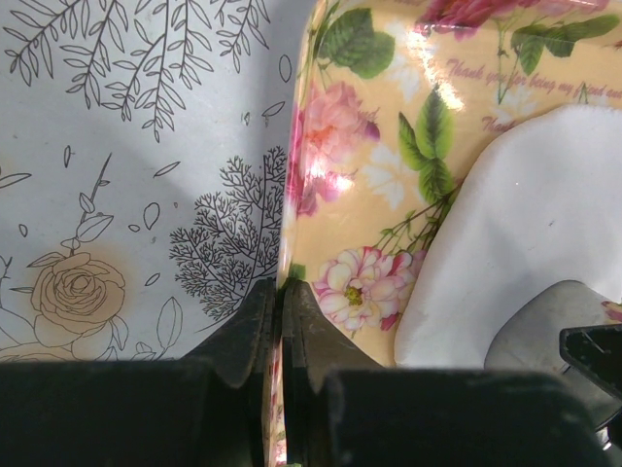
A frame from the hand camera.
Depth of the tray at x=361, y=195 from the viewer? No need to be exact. 0.15m
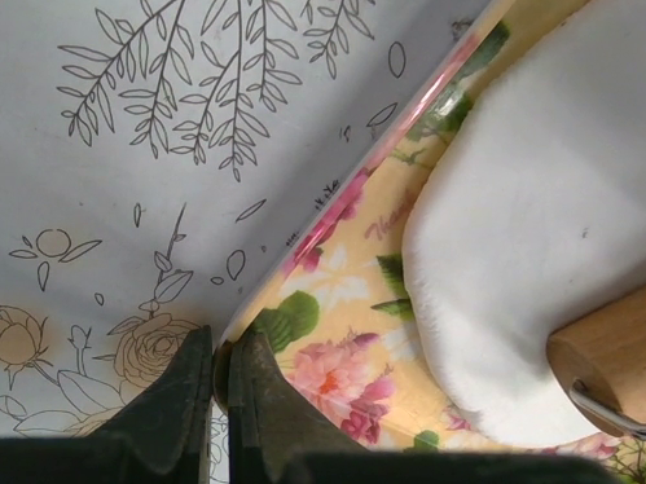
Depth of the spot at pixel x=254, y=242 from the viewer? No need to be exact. 0.14m
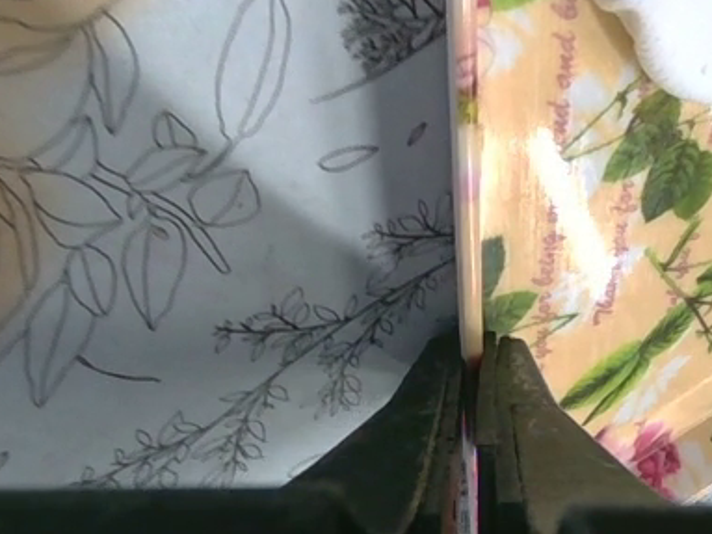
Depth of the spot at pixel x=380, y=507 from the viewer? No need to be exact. 0.07m
